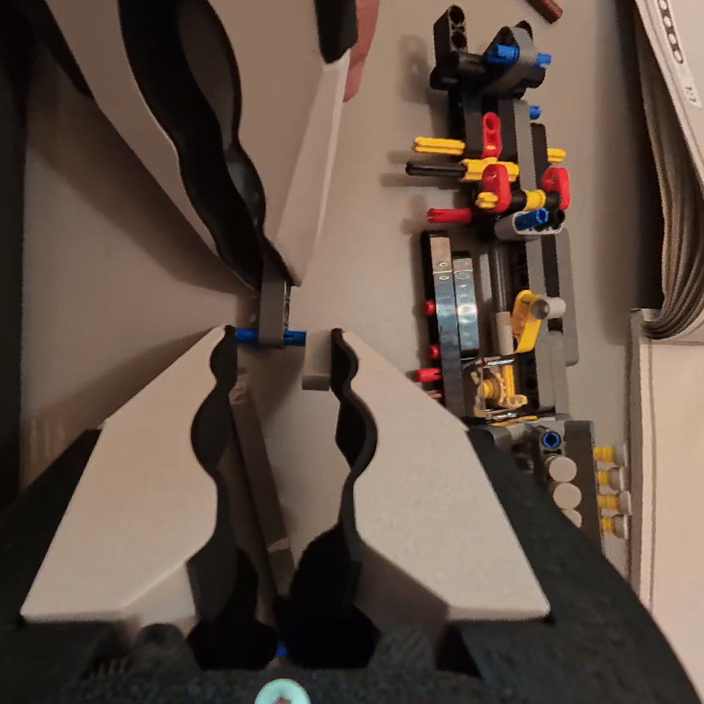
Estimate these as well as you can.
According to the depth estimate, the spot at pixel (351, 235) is 17.2 cm from the camera.
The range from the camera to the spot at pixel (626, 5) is 23.2 cm.
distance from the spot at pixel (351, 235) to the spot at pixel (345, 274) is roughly 1.4 cm
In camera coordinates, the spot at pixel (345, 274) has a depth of 17.0 cm.
